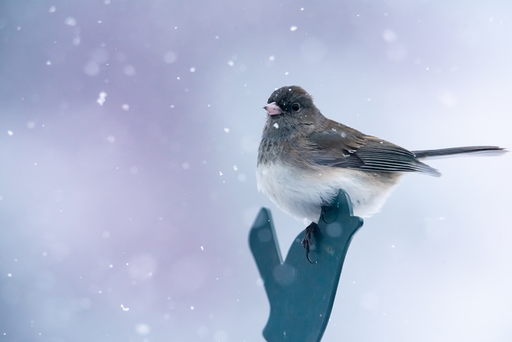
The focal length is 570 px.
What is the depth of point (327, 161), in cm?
30.1
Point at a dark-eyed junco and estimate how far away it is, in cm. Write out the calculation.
Pixel: (330, 160)
Edge pixels: (258, 151), (501, 153)
Span in pixels = √((501 - 258)² + (153 - 151)²) = 243 px
True span ≈ 13.3 cm
Depth = focal length × true span / span in pixels = 570 × 13.3 / 243 = 31.2 cm
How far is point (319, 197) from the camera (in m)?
0.283
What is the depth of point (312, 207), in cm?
28.6
